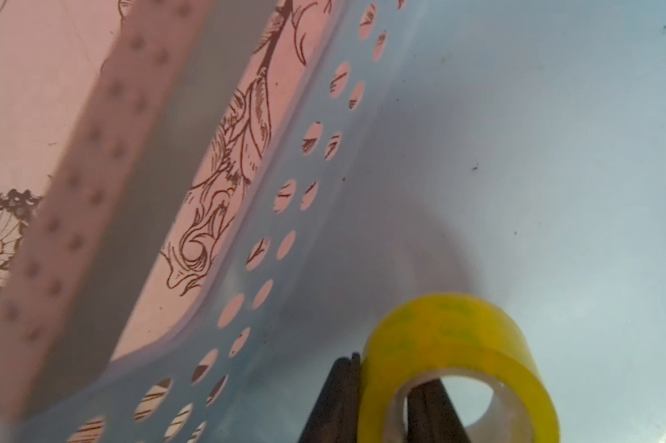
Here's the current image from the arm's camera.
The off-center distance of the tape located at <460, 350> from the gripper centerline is 15 mm right.
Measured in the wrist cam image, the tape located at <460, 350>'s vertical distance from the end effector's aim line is 21 mm up.
